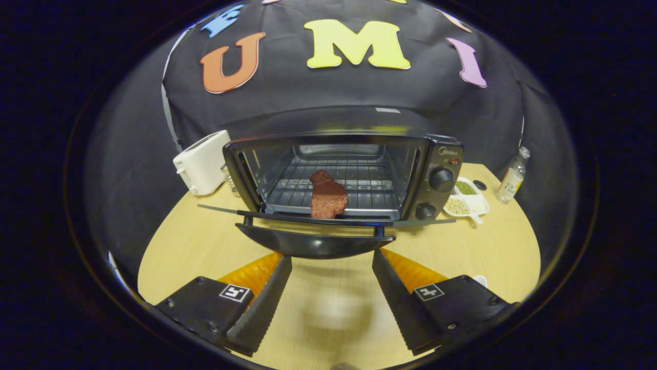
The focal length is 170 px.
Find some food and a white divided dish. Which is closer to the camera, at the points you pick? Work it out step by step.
Food: at (327, 196), depth ≈ 27.1 cm
White divided dish: at (469, 200), depth ≈ 30.5 cm
Compare the depths: 27.1 < 30.5
Answer: food
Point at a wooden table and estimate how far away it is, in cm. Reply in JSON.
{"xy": [205, 246], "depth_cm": 24.9}
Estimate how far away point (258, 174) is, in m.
0.274
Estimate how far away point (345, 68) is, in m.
0.400
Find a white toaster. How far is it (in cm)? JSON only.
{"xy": [203, 162], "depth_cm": 36.5}
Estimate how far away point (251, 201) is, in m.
0.272
